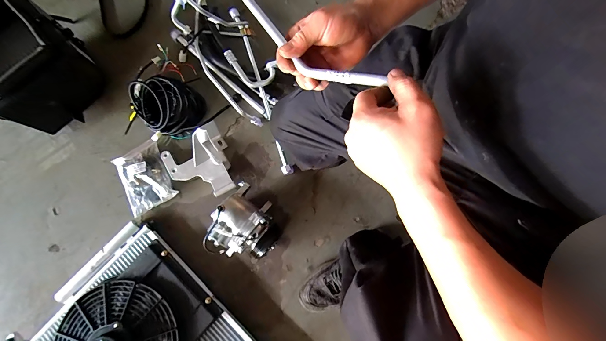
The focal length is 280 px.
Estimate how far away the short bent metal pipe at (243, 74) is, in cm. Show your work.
Edge pixels: (223, 54), (274, 76)
True span: about 15.3 cm
Apparent span = sqrt((274 - 223)^2 + (76 - 54)^2) = 56 px
Distance = focal length * true span / apparent span = 280 * 15.3 / 56 = 76.5 cm
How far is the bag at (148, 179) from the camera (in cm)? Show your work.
Edge pixels: (131, 150), (157, 206)
True span: about 16.8 cm
Apparent span = sqrt((157 - 131)^2 + (206 - 150)^2) = 62 px
Distance = focal length * true span / apparent span = 280 * 16.8 / 62 = 75.9 cm
